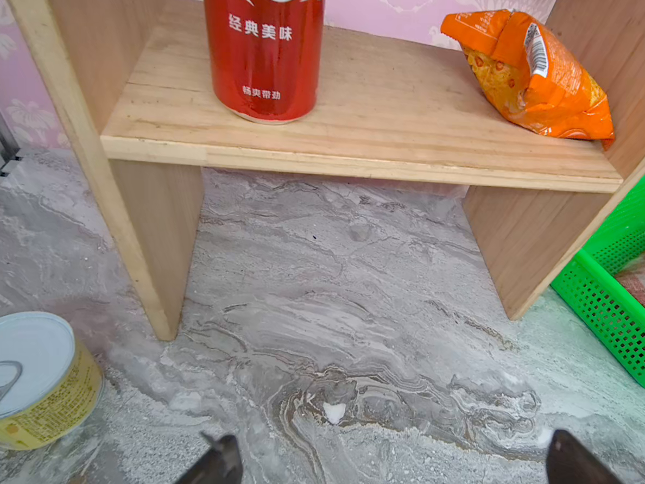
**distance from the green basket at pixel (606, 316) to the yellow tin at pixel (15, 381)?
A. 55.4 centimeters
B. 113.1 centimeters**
A. 55.4 centimeters

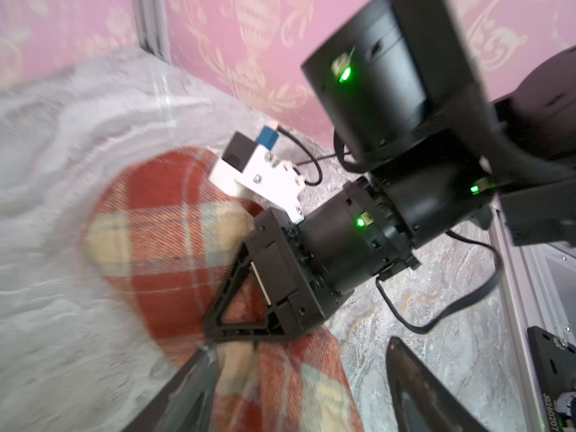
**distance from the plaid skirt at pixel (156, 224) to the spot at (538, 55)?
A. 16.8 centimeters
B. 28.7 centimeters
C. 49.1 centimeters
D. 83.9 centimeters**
C. 49.1 centimeters

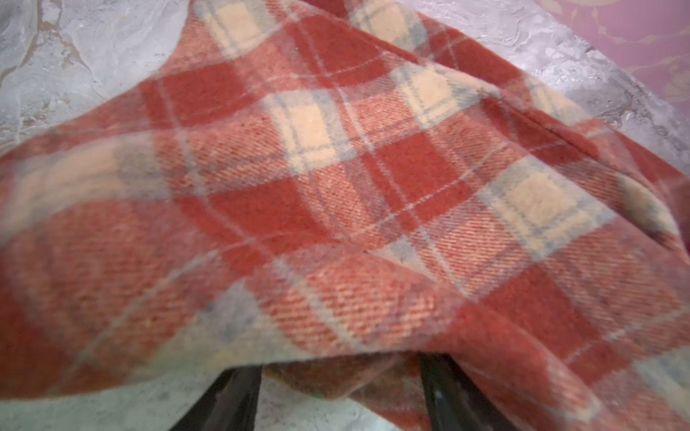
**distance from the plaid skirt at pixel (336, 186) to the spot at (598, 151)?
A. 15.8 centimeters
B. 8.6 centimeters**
A. 15.8 centimeters

